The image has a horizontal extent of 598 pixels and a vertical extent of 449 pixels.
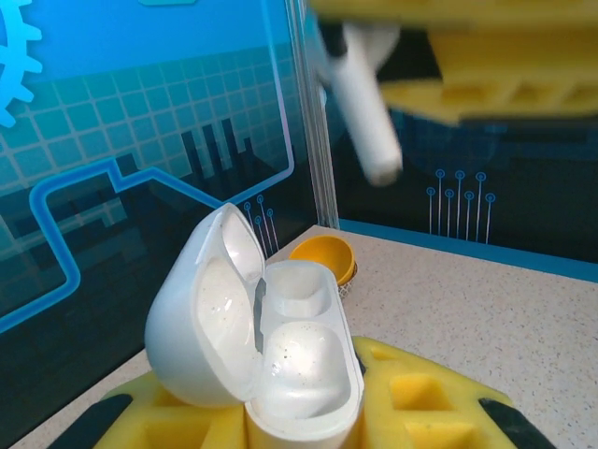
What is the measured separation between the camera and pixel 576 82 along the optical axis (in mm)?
61

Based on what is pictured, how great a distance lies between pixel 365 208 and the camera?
2.787 feet

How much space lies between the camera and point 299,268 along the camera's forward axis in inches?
3.98

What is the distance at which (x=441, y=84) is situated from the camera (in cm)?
6.4

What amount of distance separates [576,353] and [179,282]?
549 mm

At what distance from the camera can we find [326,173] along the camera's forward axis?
84.9cm

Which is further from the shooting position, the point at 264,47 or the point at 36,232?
the point at 264,47

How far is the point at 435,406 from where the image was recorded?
2.48 inches

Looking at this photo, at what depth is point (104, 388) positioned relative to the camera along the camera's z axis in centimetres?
51.4

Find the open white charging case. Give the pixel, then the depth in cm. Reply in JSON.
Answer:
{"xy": [266, 346], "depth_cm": 6.5}

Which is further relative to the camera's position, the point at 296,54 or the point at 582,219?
the point at 296,54

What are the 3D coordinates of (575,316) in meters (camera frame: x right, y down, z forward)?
(0.380, 0.127, 0.495)

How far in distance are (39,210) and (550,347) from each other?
0.67 m

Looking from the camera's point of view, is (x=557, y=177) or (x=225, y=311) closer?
(x=225, y=311)

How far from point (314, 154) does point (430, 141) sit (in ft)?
0.85

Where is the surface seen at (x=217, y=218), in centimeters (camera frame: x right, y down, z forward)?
(-1.9, -0.1, 8.3)

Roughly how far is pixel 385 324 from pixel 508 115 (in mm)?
506

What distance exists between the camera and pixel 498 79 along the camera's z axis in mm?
61
